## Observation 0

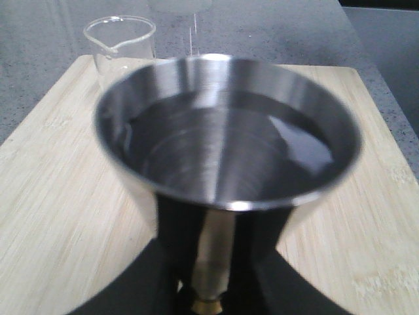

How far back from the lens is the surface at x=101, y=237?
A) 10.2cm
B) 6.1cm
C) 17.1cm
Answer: C
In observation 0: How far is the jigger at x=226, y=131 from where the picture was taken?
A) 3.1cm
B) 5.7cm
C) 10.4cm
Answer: C
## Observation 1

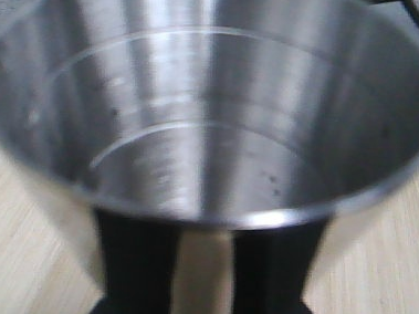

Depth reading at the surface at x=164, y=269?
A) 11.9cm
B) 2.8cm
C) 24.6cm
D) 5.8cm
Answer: D
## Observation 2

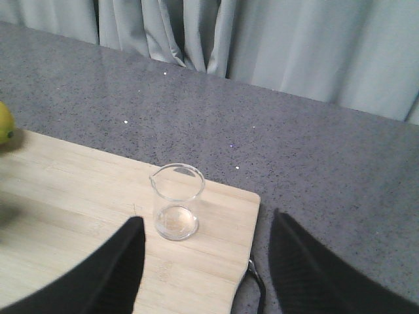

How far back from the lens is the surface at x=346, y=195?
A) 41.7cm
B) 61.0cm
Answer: A
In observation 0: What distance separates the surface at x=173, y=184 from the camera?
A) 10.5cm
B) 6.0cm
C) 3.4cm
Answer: A
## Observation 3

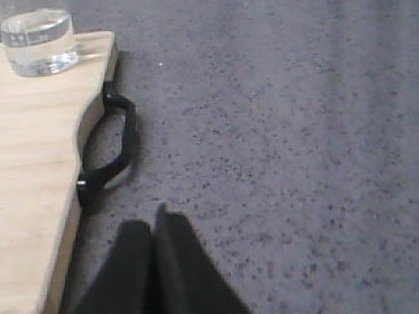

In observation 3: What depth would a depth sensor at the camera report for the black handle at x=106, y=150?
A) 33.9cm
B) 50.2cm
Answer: A
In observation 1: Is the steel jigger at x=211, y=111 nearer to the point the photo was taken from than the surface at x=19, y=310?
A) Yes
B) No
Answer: A
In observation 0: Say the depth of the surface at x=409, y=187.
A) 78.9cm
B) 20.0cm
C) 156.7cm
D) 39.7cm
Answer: B
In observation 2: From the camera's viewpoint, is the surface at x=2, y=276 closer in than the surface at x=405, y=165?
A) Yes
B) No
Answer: A
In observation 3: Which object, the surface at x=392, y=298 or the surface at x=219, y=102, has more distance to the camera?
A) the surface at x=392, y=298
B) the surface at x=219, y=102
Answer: B
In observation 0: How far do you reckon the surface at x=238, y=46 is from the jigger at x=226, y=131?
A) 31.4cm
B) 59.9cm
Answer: A
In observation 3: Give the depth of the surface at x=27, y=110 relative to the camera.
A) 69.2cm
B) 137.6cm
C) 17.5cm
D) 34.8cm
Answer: D
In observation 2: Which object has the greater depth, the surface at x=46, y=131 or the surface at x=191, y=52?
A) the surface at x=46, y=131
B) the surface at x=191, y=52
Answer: B
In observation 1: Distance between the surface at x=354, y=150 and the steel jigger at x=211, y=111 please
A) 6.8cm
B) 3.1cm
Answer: B
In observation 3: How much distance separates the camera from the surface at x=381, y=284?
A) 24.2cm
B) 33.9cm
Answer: A
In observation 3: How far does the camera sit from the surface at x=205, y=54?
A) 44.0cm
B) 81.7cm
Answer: A
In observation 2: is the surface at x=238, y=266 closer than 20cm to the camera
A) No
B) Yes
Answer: A
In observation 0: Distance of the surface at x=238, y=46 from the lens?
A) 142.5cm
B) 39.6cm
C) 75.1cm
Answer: B
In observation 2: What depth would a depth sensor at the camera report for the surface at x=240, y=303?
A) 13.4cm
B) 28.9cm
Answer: B
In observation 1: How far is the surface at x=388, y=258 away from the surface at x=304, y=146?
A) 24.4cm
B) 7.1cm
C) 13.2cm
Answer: C
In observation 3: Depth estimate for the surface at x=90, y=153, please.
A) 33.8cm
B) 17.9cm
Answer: A
